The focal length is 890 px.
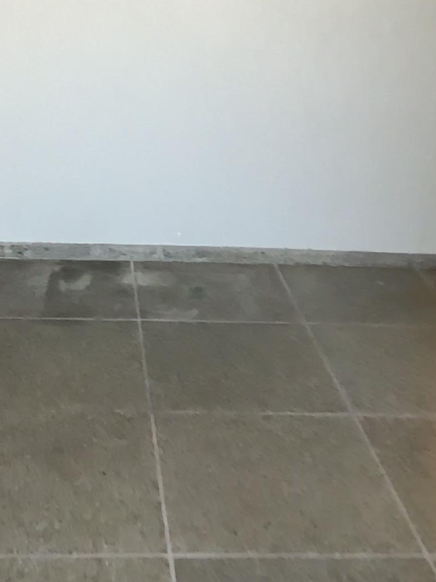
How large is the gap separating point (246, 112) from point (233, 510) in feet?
6.62

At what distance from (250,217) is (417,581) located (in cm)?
216

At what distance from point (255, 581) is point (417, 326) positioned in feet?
5.68

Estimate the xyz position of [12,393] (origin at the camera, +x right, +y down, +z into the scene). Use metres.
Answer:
(-0.70, 0.35, 3.02)

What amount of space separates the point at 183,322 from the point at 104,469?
1.05 metres

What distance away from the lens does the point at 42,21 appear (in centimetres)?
370

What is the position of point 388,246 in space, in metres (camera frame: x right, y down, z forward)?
(0.83, -0.22, 4.39)

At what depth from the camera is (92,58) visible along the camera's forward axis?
380 cm

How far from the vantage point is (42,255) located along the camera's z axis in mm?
4111

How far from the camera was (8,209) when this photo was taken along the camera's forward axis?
13.2 ft

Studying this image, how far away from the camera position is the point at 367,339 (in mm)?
3635

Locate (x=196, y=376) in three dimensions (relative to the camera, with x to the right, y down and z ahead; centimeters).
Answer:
(-8, 31, 324)

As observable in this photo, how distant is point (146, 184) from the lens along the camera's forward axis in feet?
13.4

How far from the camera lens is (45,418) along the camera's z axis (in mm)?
2900

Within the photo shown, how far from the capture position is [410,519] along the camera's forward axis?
2621mm

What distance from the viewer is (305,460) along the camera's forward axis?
112 inches

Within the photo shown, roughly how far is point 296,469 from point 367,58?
6.66ft
